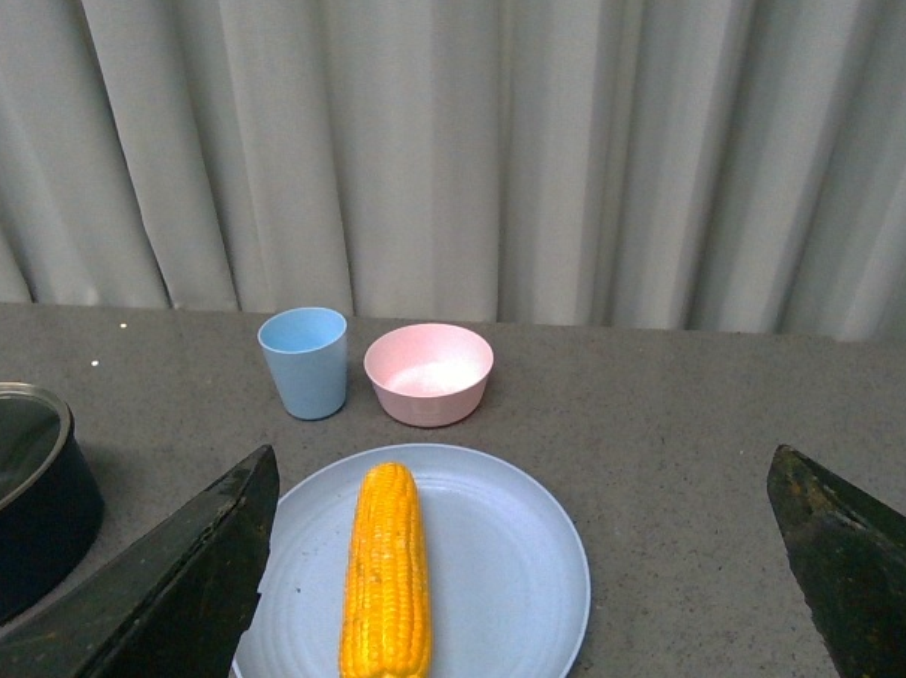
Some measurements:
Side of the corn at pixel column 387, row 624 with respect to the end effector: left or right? My answer: left.
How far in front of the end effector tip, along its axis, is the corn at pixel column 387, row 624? The corn at pixel column 387, row 624 is 4.7 inches ahead.
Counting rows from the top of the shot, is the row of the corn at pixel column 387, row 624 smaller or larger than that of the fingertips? The row number is larger for the corn at pixel column 387, row 624.
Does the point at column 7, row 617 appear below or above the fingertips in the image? In the image, the point at column 7, row 617 is below the fingertips.
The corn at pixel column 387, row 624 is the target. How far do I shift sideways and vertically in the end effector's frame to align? It's 1.9 inches left and 9.0 inches down.
